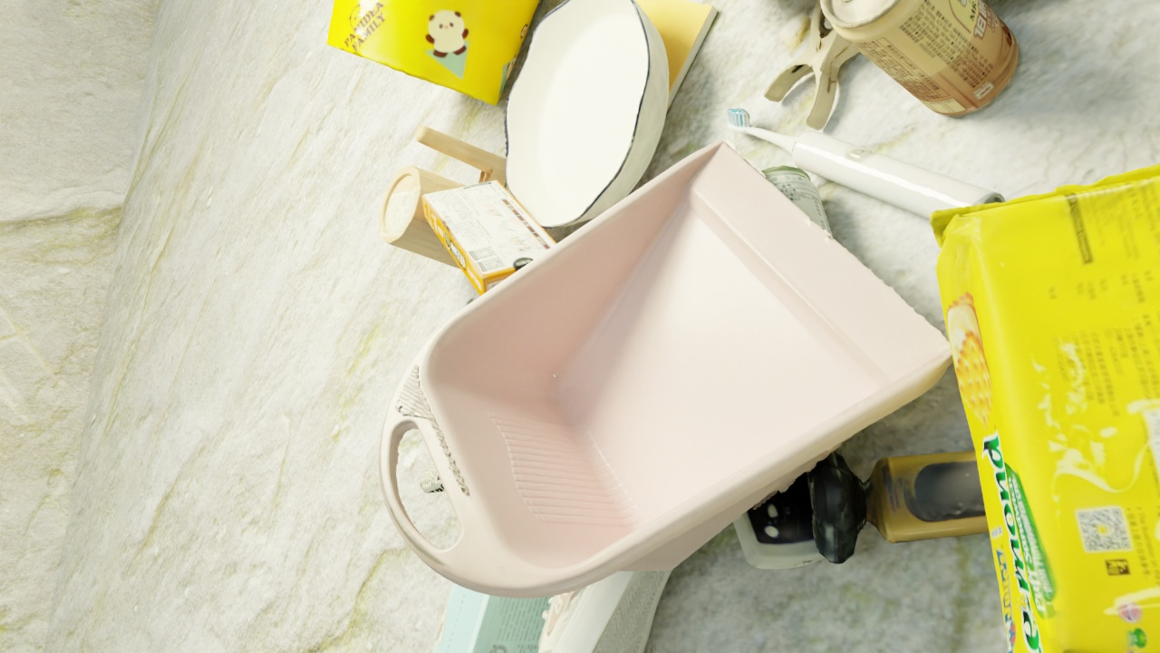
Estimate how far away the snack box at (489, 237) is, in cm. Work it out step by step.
Endpoints: (423, 194), (490, 288)
Real size ≈ 9.9 cm
Size in the image = √((490 - 423)² + (288 - 194)²) = 115 px
Focal length ≈ 830 px
Depth = focal length · real size / size in the image = 830 · 9.9 / 115 = 71.5 cm
